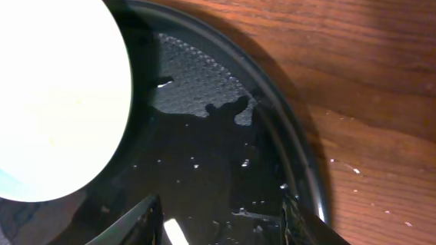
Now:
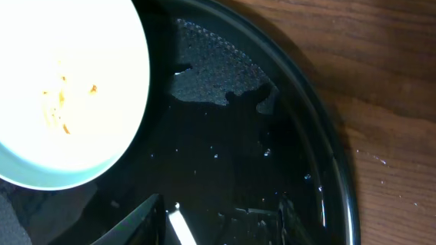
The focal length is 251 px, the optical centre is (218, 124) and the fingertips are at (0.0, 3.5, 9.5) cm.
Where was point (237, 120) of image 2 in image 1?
[216, 132]
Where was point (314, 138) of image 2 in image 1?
[289, 148]
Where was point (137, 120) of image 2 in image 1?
[120, 130]
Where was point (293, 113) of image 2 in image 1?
[269, 124]
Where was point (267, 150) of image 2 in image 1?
[245, 160]
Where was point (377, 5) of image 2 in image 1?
[349, 22]
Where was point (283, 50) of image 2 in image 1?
[257, 63]
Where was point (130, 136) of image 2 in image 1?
[113, 147]
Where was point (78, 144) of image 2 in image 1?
[65, 155]
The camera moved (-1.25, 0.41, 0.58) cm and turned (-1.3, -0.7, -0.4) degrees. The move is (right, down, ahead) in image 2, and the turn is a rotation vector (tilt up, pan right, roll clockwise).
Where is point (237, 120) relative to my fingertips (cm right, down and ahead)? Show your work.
Match in image 1: (216, 132)
Lens distortion: small
With the camera's turn undone = (216, 132) rotated by (1.3, 0.7, 0.4) degrees = (219, 126)
Shift in x = 219 − 237 = -18 px
Pixels from centre = 219 − 218 = 1 px
Depth = (focal length × move right − pixels from centre × move ahead) / shift = (251 × (-1.25) − 1 × 0.58) / (-18) = (-313.75 − 0.58) / (-18) = -314.33 / (-18) = 17.5 cm
Right of the camera = (x − centre x) × depth / focal length = (237 − 218) × 17.5 / 251 = 1.3 cm
Down from the camera = (y − centre y) × depth / focal length = (120 − 124) × 17.5 / 251 = -0.3 cm
From the fingertips = (right, down, depth) − fingertips = (1.3, -0.3, 17.5) − (0.0, 3.5, 9.5) = (1.3, -3.8, 8.0) cm
Between the fingers? no
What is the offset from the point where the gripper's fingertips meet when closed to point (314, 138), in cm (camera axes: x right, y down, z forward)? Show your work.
Match in image 1: (289, 148)
Lens distortion: small
With the camera's turn undone = (289, 148) rotated by (1.3, 0.7, 0.4) degrees = (292, 143)
Shift in x = 292 − 314 = -22 px
Pixels from centre = 292 − 218 = 74 px
Depth = (focal length × move right − pixels from centre × move ahead) / shift = (251 × (-1.25) − 74 × 0.58) / (-22) = (-313.75 − 42.92) / (-22) = -356.67 / (-22) = 16.2 cm
Right of the camera = (x − centre x) × depth / focal length = (314 − 218) × 16.2 / 251 = 6.2 cm
Down from the camera = (y − centre y) × depth / focal length = (138 − 124) × 16.2 / 251 = 0.9 cm
From the fingertips = (right, down, depth) − fingertips = (6.2, 0.9, 16.2) − (0.0, 3.5, 9.5) = (6.2, -2.6, 6.7) cm
Between the fingers? no
